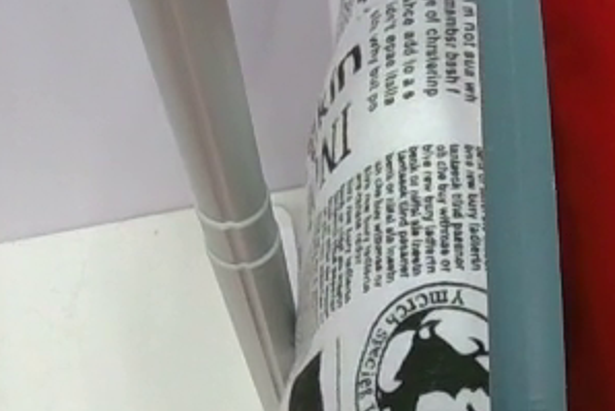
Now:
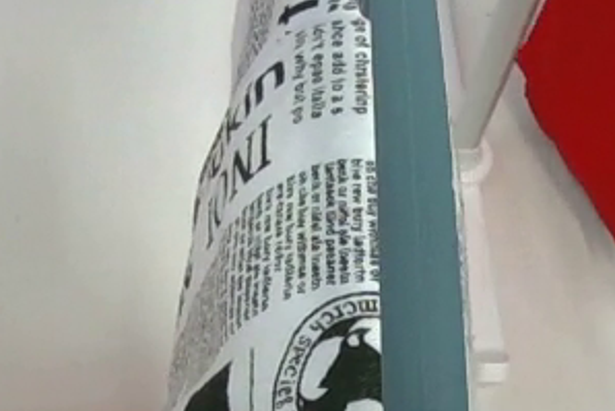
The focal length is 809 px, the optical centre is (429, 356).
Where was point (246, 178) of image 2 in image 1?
moved
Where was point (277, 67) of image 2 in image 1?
moved
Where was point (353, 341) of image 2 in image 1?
moved
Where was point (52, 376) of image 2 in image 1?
out of view
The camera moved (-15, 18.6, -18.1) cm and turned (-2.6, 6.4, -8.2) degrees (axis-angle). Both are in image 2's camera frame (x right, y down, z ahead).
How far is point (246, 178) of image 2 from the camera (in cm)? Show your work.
Same point in image 1: it moved, so can't triangulate
Depth by eye ~ 20.7 cm
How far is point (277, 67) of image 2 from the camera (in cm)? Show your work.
Same point in image 1: it moved, so can't triangulate
Depth by eye ~ 22.1 cm
